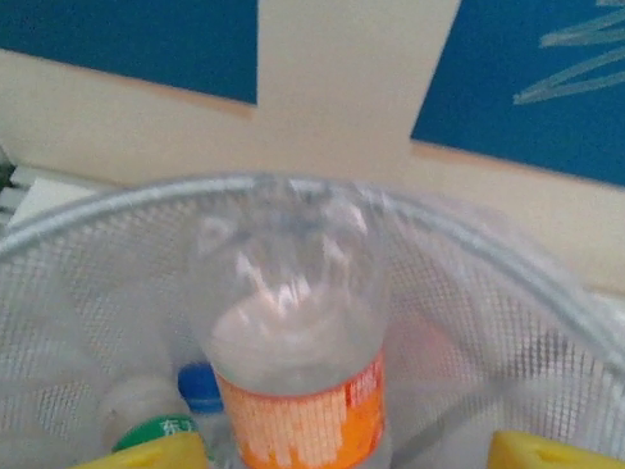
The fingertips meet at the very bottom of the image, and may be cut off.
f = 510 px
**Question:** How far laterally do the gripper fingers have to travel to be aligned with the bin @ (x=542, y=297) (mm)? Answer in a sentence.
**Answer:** To line the gripper up with the bin @ (x=542, y=297), it needs to move 69 mm right.

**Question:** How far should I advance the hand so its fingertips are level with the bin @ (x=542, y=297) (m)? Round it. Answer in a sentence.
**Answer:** Measured along the approach axis, the fingertips are short of the bin @ (x=542, y=297) by 0.09 m.

